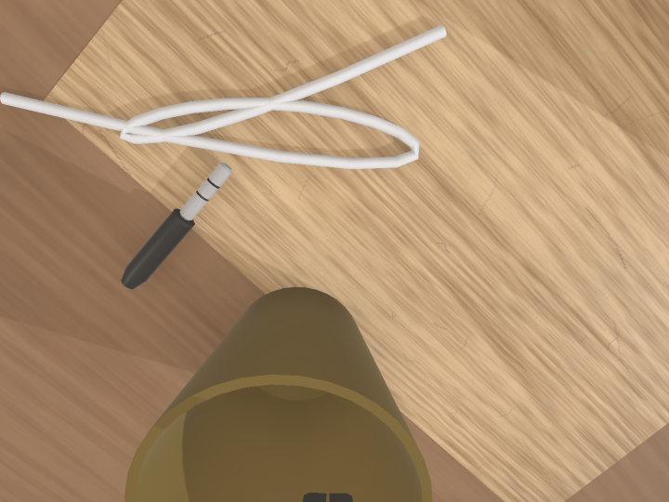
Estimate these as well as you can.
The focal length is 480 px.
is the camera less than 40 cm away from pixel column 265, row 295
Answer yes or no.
yes

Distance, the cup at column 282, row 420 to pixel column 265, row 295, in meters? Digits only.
0.06

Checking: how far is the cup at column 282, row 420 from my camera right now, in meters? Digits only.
0.23

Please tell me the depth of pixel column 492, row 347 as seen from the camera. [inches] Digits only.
9

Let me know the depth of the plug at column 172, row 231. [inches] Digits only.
8

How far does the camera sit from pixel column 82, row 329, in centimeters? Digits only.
23

